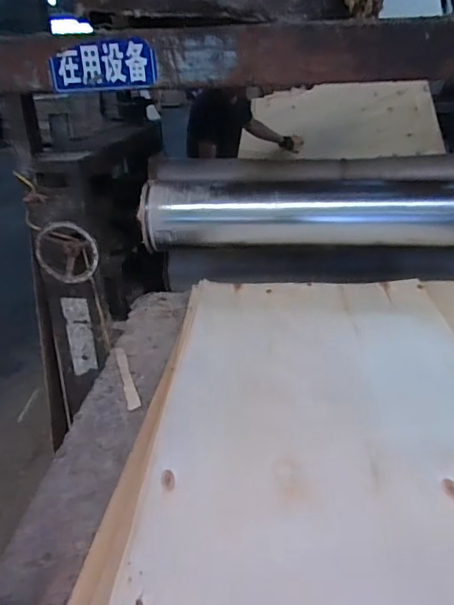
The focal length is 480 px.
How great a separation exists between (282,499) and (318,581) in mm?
131

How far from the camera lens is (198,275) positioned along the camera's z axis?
1666 millimetres

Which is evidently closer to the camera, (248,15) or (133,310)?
(248,15)

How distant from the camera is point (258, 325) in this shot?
3.835ft

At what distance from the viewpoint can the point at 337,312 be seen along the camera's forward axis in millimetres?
1224

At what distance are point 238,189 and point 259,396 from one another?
662 millimetres

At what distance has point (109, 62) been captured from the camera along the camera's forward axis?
1.032 m

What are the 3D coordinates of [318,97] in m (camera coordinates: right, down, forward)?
(0.500, -1.116, 2.589)

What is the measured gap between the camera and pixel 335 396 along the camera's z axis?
0.918 m

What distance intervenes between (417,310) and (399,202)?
329 millimetres

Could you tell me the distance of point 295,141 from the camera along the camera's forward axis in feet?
8.470

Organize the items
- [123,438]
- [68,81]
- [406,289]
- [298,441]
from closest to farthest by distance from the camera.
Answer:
[298,441] < [123,438] < [68,81] < [406,289]

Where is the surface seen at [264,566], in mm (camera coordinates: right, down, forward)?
(49, 345, 622)

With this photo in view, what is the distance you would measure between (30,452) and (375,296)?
151.8cm

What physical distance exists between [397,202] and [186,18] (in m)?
0.713

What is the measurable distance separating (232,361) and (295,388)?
155 millimetres

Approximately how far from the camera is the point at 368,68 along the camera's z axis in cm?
102.0

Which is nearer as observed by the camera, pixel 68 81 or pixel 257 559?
pixel 257 559

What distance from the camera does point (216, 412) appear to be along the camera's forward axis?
2.863ft

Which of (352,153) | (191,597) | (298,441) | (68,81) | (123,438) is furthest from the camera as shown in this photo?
(352,153)

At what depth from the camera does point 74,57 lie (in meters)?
1.027

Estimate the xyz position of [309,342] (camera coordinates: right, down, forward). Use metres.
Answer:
(0.192, 0.092, 1.105)

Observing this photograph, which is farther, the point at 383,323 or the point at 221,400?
the point at 383,323
